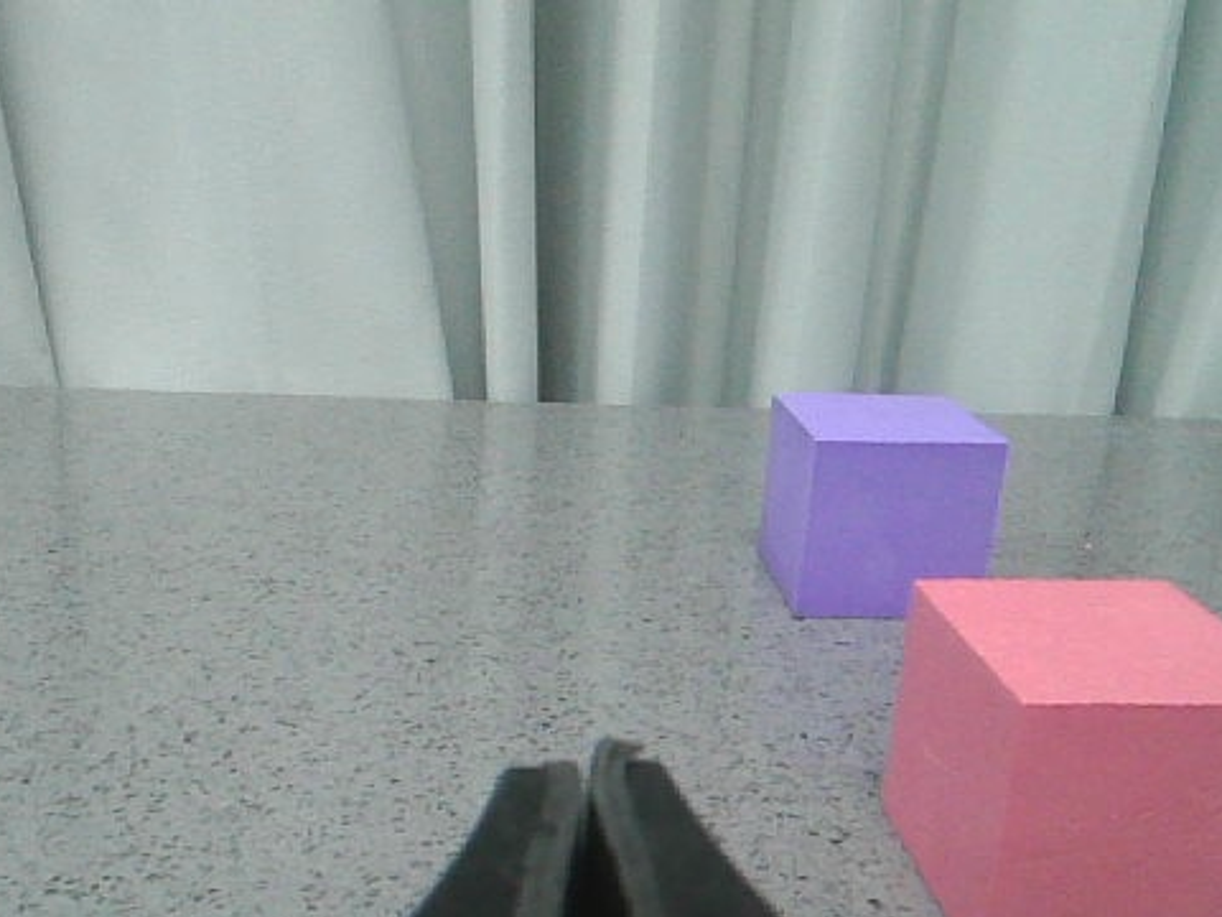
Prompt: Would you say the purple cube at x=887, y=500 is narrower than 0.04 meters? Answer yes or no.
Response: No

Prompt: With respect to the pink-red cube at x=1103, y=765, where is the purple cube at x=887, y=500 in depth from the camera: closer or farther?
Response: Farther

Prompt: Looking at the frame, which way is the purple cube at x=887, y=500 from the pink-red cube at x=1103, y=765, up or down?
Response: Up

